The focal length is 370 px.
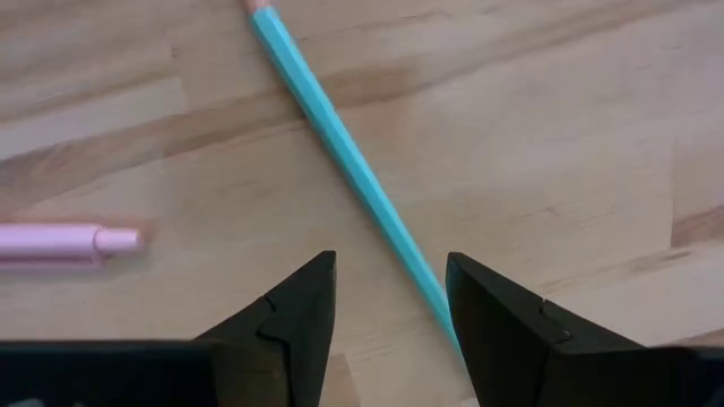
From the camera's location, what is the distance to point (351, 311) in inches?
4.99

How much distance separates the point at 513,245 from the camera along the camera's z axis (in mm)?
126

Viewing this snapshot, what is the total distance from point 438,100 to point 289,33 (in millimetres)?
46

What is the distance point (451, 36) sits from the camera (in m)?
0.102

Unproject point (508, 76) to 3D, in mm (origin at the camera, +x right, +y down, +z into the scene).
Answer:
(43, -38, 108)

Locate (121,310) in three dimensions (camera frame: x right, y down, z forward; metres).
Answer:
(-0.078, 0.033, 0.117)

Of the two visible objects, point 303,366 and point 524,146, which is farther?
point 524,146

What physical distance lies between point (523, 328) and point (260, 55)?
0.296ft

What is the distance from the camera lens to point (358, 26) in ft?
0.324

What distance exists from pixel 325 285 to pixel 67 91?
3.35 inches

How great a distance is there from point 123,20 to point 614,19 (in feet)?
0.445

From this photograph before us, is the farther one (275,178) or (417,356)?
(417,356)

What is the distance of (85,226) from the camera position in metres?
0.106

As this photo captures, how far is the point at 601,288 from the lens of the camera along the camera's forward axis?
137 millimetres

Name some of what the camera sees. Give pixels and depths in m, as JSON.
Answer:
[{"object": "pale pink pen", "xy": [57, 240], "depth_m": 0.103}, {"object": "teal-blue pencil", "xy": [338, 135], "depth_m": 0.105}]

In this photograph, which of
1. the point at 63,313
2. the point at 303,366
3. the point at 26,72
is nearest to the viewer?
the point at 303,366

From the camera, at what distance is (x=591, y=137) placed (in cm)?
11.7

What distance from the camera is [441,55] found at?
10.4 cm
